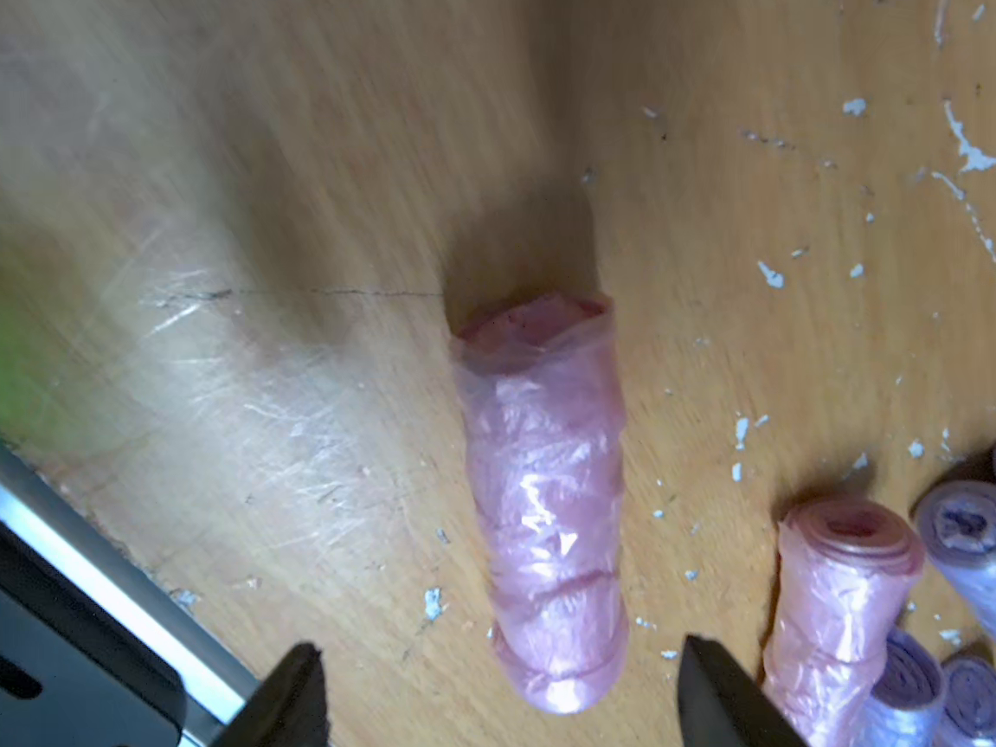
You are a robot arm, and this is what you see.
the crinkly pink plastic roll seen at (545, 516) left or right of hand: right
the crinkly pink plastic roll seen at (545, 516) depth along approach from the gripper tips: 1.6 in
